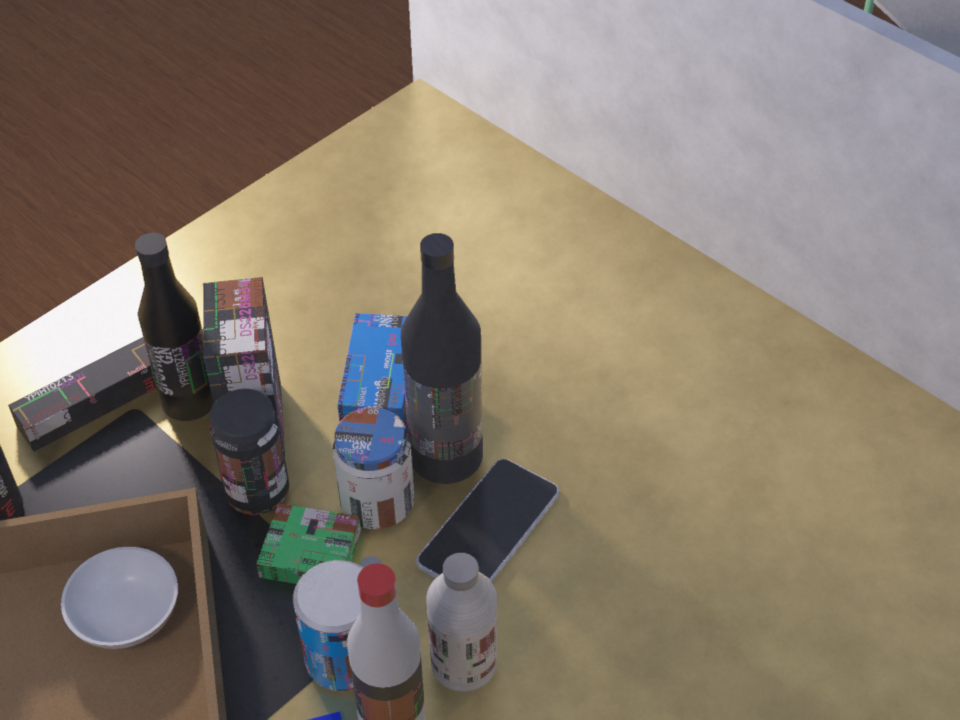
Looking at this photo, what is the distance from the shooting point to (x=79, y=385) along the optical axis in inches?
60.96

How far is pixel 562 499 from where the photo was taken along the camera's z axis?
1491 mm

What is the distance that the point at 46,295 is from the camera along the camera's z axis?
2.905 metres

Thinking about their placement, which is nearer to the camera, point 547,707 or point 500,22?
point 547,707

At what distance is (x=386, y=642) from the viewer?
1193mm

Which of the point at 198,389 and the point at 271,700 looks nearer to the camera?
the point at 271,700

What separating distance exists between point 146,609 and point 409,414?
31.1 cm

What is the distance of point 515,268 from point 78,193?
166.5 centimetres

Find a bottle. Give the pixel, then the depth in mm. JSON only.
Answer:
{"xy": [462, 625], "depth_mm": 1267}

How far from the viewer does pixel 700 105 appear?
1585 mm

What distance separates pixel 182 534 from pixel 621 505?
0.435m

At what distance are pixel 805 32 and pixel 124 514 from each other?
797 millimetres

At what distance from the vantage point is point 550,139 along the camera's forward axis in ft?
5.942

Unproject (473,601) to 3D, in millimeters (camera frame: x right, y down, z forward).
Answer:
(-6, 206, 1263)

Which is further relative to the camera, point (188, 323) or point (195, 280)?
point (195, 280)

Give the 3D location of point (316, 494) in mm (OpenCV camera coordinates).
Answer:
(-165, 136, 1498)

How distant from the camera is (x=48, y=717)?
1.333 meters

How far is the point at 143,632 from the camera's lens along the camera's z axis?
1384 mm
